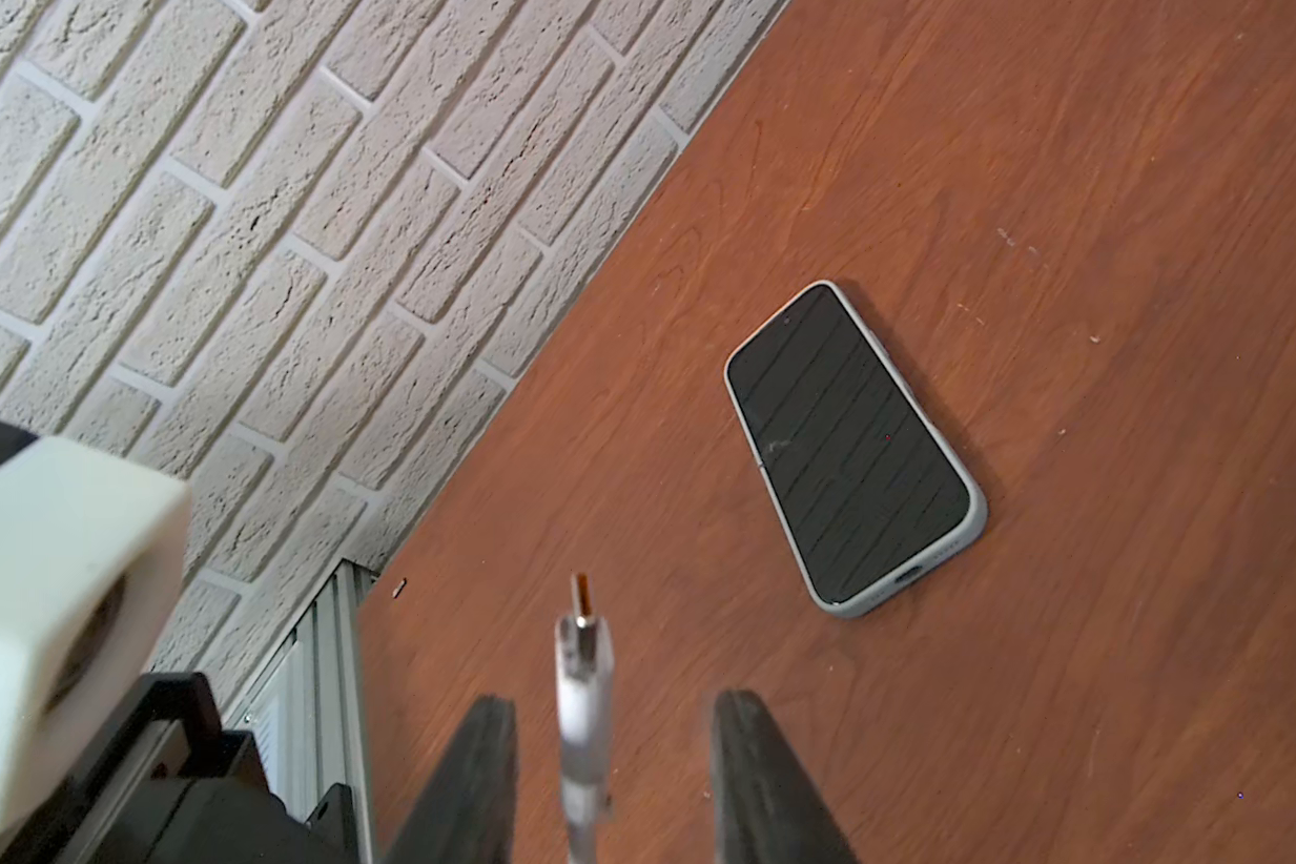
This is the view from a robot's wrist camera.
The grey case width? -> 7.4 centimetres
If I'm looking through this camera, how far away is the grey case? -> 30.6 centimetres
